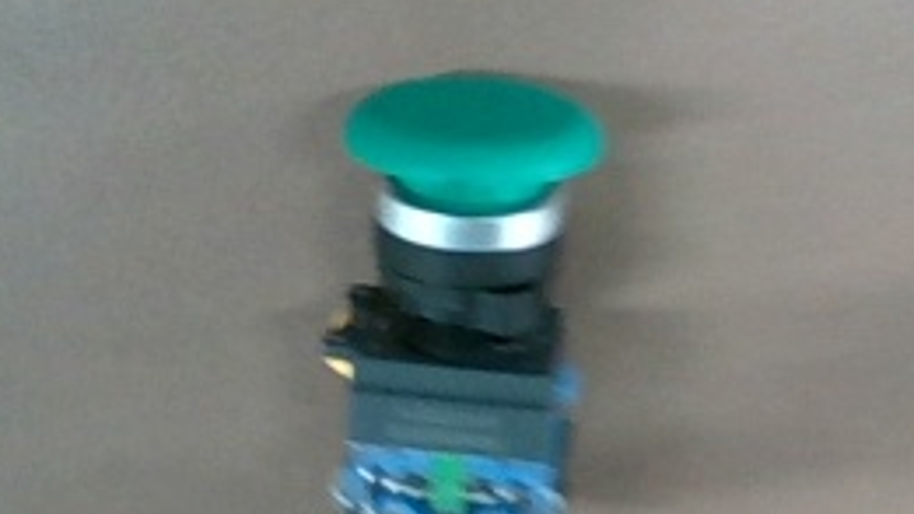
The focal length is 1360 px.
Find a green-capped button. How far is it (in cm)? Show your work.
Location: (471, 145)
Endpoints: (348, 145), (604, 145)
Apparent size = 604 - 348 = 256 px
Physical size ≈ 3.8 cm
Distance from the camera = focal length × physical size / apparent size = 1360 × 3.8 / 256 = 20.2 cm
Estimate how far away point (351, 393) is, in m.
0.212
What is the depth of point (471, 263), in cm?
20.3
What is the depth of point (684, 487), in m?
0.246
